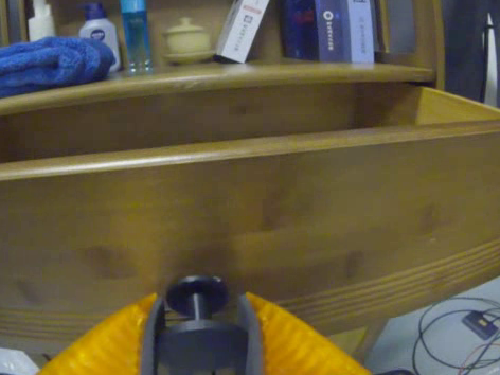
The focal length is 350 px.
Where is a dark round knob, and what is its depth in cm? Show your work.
Pixel: (197, 296)
Edge pixels: (165, 297), (228, 297)
Size in pixels = 228 - 165 = 63 px
True size: about 2.5 cm
Distance = focal length * true size / size in pixels = 350 * 2.5 / 63 = 13.9 cm
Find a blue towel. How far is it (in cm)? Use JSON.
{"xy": [55, 63], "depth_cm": 30.9}
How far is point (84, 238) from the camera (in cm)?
12.7
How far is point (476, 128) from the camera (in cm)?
12.7
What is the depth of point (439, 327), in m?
0.505
